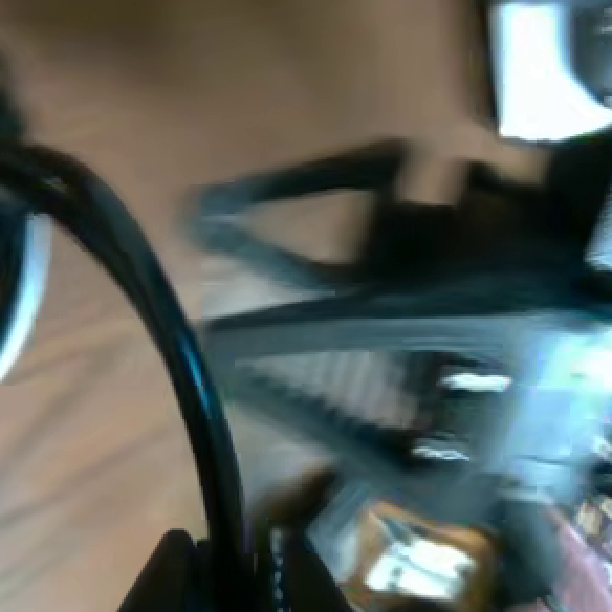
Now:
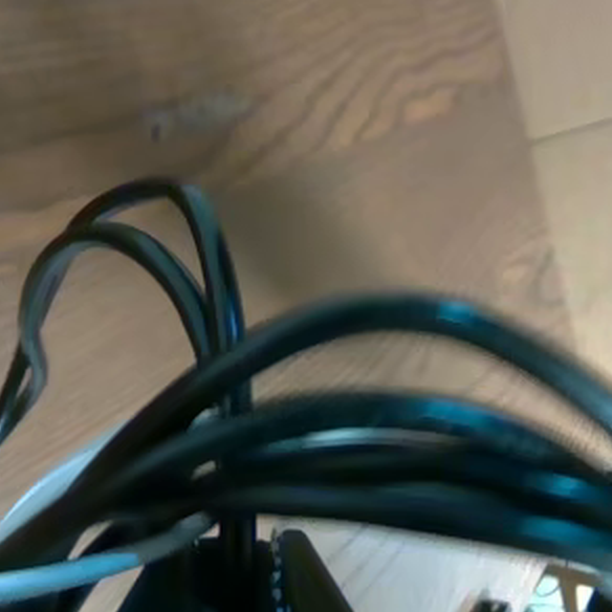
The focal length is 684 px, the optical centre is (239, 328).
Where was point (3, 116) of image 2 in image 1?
out of view
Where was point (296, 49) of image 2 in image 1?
out of view
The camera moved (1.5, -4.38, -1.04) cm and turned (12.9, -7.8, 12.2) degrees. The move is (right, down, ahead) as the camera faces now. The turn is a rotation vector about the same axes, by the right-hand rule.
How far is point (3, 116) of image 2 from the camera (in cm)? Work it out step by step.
In image 1: out of view, so can't triangulate
Estimated depth ~ 28.4 cm
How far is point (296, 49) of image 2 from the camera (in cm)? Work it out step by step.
In image 1: out of view, so can't triangulate
Estimated depth ~ 44.4 cm
